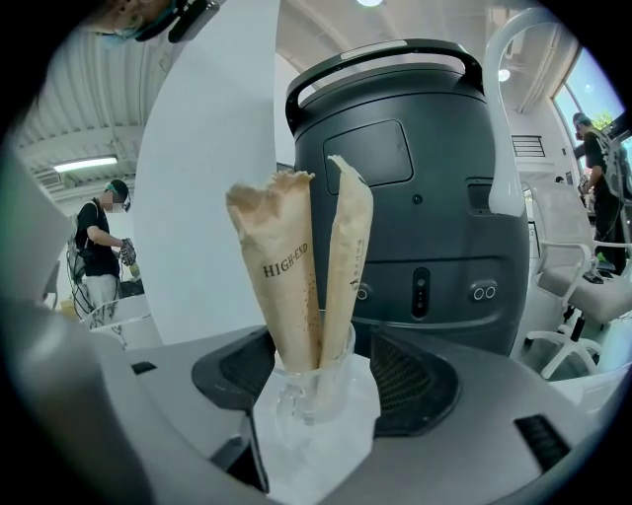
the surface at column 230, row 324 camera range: 212 mm
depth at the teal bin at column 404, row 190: not visible
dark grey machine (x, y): column 415, row 197
